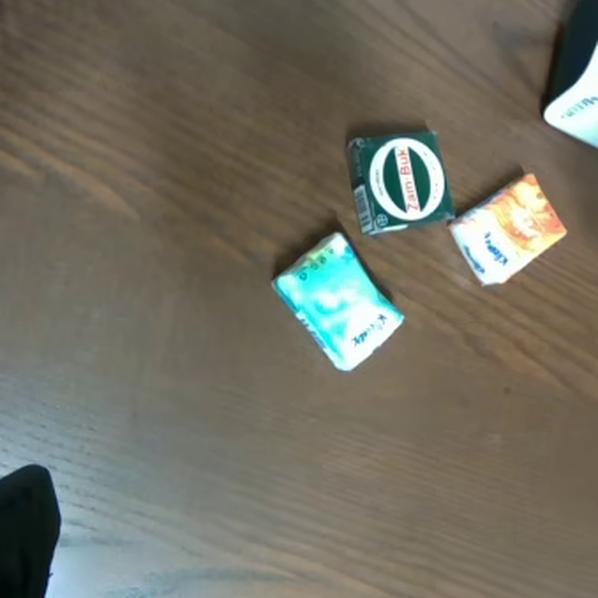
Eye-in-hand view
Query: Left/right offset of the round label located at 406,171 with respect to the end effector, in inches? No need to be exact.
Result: Close to 2 in to the right.
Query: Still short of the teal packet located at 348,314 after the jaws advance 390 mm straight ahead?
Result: no
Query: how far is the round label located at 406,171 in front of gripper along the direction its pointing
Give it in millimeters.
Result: I'd say 320 mm.
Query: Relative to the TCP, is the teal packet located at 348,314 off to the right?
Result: yes
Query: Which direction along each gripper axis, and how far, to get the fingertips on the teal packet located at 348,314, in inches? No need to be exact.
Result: Go 1 in to the right, 4 in down and 10 in forward.
